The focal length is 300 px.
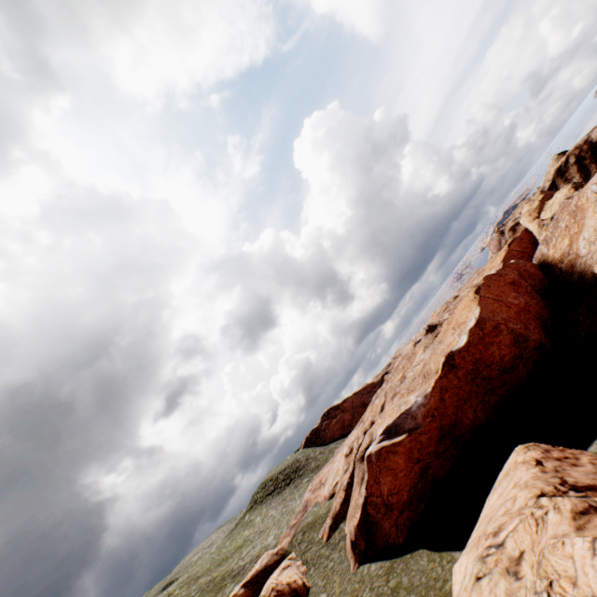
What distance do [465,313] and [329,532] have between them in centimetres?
2550

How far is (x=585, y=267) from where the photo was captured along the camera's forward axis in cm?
3191

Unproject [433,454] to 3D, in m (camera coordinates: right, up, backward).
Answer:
(10.88, -12.61, -24.09)

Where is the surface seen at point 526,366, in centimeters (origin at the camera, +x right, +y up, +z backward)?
(2110, -626, -2761)

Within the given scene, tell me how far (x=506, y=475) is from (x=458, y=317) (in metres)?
18.4

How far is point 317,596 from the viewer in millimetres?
22781

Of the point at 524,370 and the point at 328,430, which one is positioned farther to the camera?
the point at 328,430

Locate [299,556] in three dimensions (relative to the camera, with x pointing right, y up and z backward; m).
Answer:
(0.14, -25.31, -29.30)

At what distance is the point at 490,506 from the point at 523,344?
17331 millimetres

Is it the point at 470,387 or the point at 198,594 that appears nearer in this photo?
the point at 470,387

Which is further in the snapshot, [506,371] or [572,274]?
[572,274]

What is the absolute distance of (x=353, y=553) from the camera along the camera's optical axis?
75.7 ft

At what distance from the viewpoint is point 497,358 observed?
26625 millimetres

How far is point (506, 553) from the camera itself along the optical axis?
1132 cm

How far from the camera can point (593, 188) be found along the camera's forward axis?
30.9 metres

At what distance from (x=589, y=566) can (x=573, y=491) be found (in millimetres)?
5659

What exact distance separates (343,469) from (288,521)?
38.4 feet

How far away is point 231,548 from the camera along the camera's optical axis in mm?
46062

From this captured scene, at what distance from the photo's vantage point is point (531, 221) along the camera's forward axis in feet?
175

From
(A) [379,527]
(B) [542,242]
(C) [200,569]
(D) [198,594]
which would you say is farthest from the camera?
(C) [200,569]

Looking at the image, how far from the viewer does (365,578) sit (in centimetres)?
2067

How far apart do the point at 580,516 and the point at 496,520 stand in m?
4.00

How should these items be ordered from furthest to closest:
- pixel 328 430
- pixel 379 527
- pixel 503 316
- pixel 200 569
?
pixel 328 430 → pixel 200 569 → pixel 503 316 → pixel 379 527
